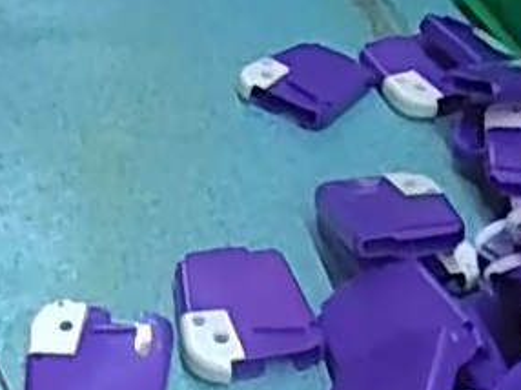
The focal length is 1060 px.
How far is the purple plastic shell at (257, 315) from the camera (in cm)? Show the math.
Edges: (176, 316), (315, 316)
Physical size ≈ 5.4 cm
Apparent size = 315 - 176 = 139 px
Distance = focal length · physical size / apparent size = 1060 · 5.4 / 139 = 41.2 cm
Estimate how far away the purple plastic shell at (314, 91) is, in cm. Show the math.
Edges: (238, 86), (372, 86)
Physical size ≈ 6.8 cm
Apparent size = 372 - 238 = 134 px
Distance = focal length · physical size / apparent size = 1060 · 6.8 / 134 = 53.8 cm
